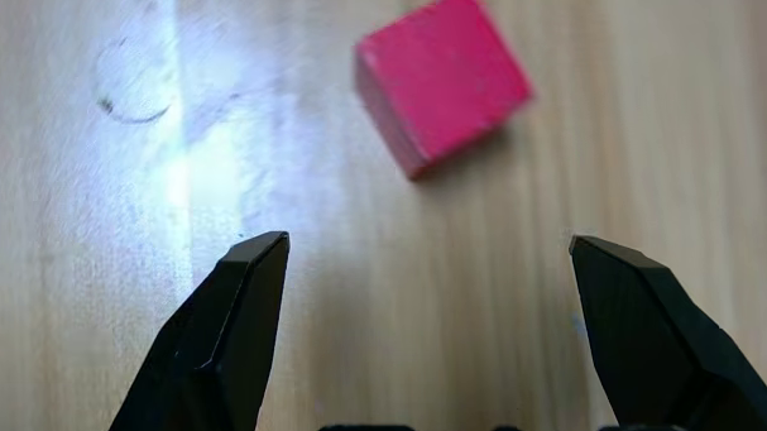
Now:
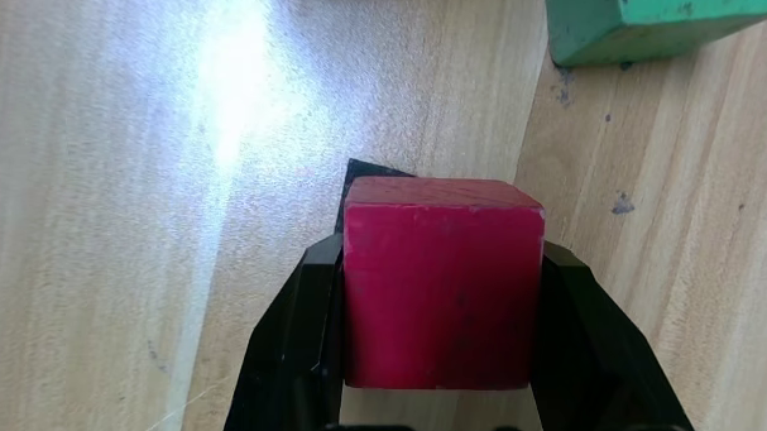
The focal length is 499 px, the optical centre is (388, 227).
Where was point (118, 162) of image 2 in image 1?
out of view
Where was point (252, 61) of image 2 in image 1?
out of view
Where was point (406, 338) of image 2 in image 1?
out of view
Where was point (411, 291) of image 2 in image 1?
out of view
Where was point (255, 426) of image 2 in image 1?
on the gripper
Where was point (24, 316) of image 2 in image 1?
[34, 3]
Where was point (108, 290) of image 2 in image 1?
out of view
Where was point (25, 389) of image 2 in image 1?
[49, 60]
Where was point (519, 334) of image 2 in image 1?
out of view
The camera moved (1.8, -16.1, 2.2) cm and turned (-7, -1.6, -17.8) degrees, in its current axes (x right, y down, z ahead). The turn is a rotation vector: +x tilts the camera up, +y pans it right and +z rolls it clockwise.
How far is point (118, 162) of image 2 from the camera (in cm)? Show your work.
In image 1: out of view, so can't triangulate
Depth ≈ 14.3 cm
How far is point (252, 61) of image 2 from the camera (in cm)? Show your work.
In image 1: out of view, so can't triangulate
Depth ≈ 14.4 cm
